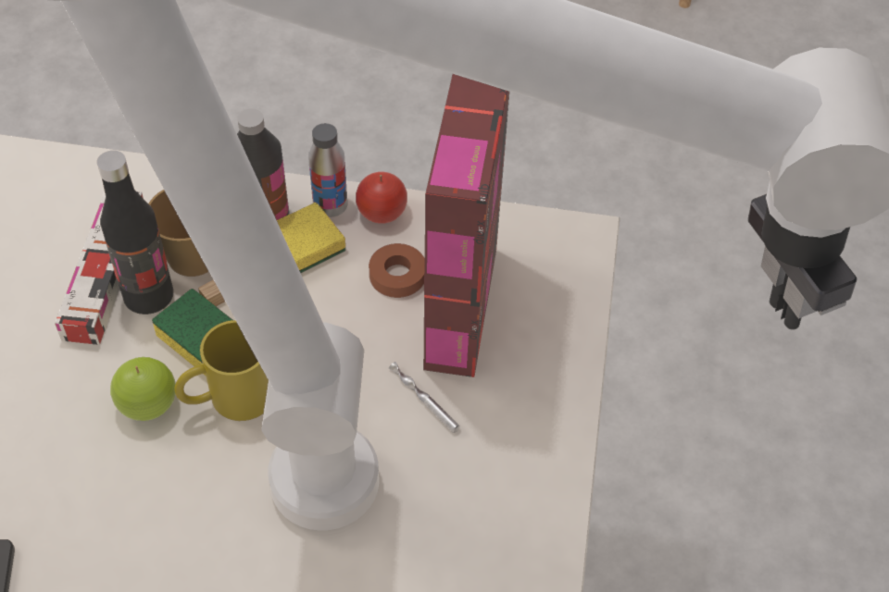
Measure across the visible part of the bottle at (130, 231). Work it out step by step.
True size ≈ 5.8 cm
Endpoints: (105, 239), (157, 224)
Apparent size = sqrt((157 - 105)^2 + (239 - 224)^2) = 54 px
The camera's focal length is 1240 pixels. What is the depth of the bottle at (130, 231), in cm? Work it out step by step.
Depth = focal length * true size / apparent size = 1240 * 5.8 / 54 = 133.2 cm
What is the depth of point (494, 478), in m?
1.347
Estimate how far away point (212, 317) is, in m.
1.431
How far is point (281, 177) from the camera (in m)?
1.496
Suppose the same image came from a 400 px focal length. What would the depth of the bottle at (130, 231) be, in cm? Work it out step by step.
Depth = focal length * true size / apparent size = 400 * 5.8 / 54 = 43.0 cm
